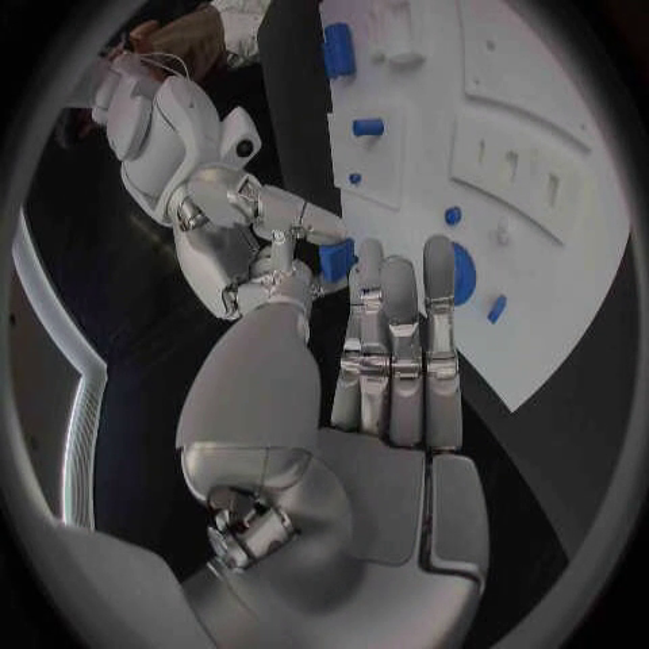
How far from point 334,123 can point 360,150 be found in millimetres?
68

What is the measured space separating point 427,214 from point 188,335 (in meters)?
1.27

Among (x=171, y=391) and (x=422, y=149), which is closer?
(x=422, y=149)

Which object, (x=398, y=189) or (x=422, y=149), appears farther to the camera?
(x=398, y=189)

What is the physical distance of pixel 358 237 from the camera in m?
0.32

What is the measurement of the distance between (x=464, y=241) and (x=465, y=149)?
7.5 cm

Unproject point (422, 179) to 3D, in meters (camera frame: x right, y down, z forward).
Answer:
(0.104, -0.130, 0.165)

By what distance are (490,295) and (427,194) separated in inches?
4.36

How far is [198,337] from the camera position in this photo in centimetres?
93.7

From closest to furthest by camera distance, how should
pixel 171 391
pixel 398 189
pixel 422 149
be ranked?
pixel 422 149
pixel 398 189
pixel 171 391

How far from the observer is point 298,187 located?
18.67 inches

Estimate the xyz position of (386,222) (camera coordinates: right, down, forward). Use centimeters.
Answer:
(8.4, -12.2, 24.9)

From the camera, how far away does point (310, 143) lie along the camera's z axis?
1.074 ft

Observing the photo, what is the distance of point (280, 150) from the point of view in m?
0.46

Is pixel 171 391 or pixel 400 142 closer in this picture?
pixel 400 142

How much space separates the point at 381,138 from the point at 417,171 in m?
0.05

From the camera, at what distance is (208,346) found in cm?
88.7

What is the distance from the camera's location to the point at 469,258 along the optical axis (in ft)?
0.50

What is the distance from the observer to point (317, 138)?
29.9 cm

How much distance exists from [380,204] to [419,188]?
0.07 m

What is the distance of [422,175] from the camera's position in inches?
6.41

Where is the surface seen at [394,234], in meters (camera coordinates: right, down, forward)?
(0.094, -0.105, 0.246)

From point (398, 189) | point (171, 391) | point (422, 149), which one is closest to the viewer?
point (422, 149)
